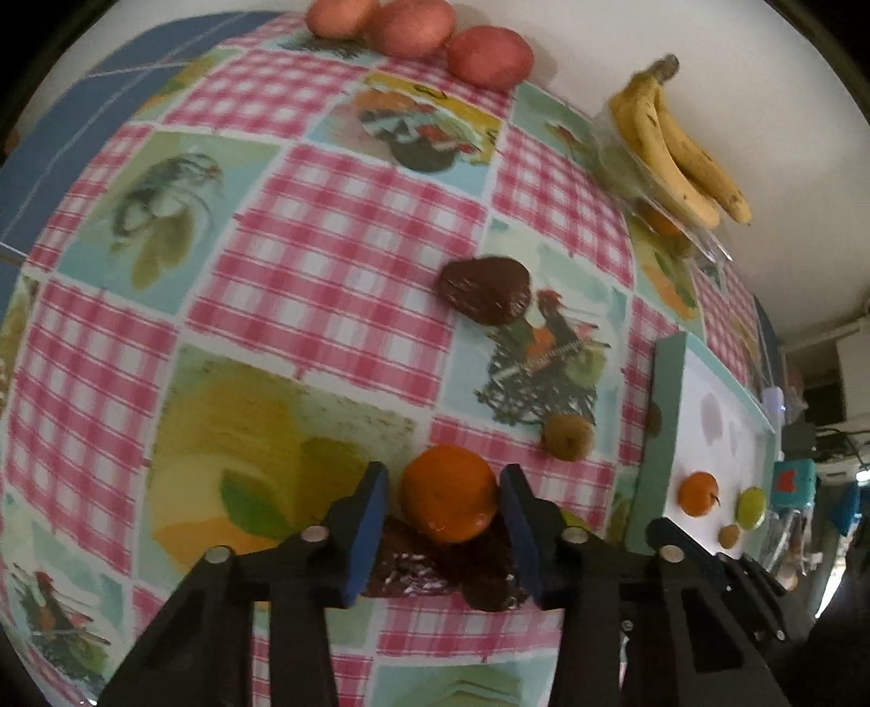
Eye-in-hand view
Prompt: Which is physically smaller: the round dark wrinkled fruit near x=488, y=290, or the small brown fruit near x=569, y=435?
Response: small brown fruit

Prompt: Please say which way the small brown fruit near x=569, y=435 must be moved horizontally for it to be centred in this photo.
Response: left

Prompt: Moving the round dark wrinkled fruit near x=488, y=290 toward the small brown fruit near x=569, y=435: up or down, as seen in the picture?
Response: down

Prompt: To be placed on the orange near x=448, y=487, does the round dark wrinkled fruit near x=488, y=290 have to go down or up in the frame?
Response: down

